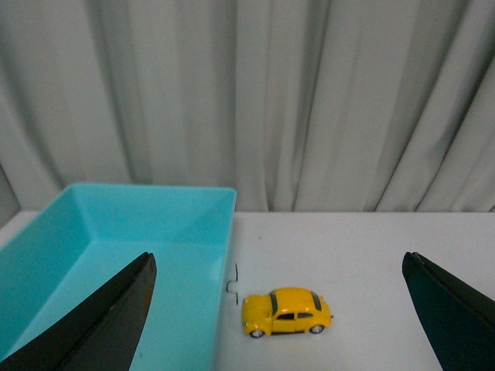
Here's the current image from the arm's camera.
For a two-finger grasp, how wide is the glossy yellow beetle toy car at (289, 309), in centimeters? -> I'd estimate 4.9 cm.
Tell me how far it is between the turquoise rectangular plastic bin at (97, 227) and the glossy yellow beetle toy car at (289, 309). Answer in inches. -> roughly 12.6 in
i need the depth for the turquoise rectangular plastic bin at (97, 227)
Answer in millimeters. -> 478 mm, roughly.
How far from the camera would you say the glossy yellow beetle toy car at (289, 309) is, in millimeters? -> I'd say 345 mm.
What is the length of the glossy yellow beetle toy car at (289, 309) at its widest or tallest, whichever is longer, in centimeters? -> around 10.5 cm
